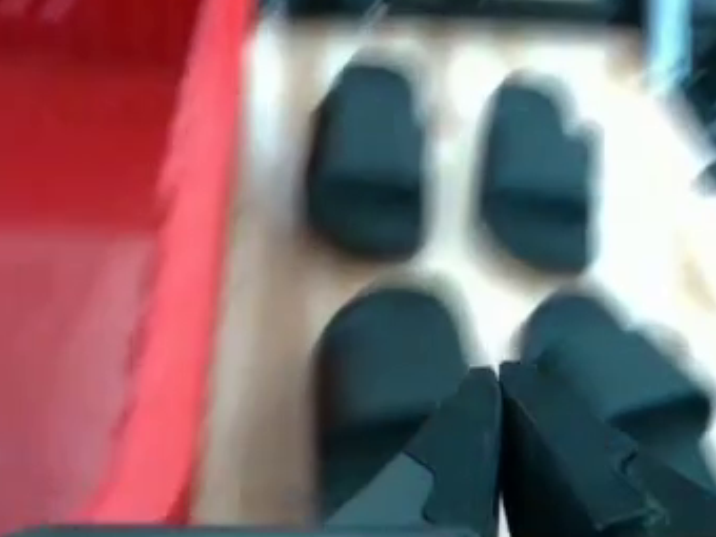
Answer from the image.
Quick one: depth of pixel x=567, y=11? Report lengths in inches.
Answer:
30.8
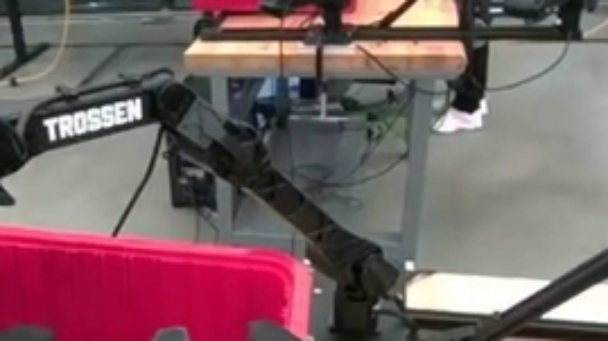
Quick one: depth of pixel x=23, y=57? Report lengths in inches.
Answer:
175.8
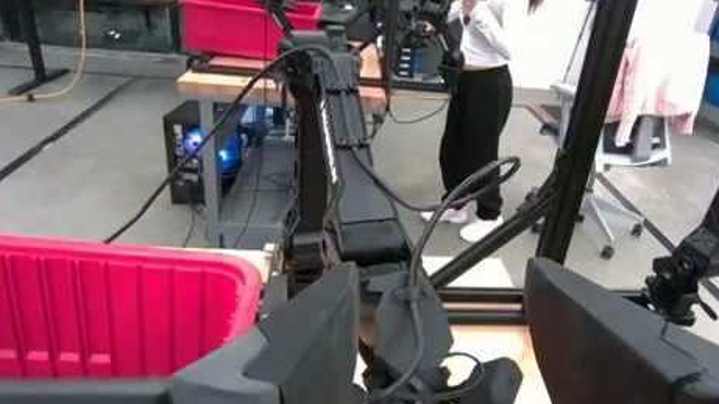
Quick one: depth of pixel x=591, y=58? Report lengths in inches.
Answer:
24.3
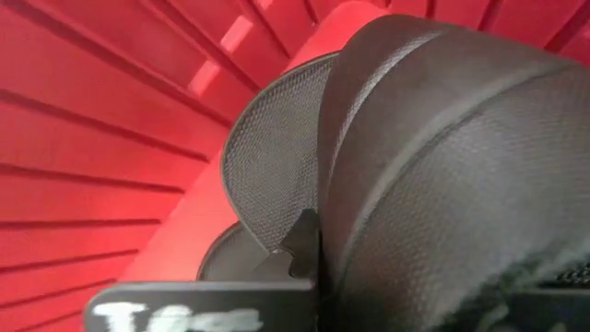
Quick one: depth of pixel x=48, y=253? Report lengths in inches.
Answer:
6.9
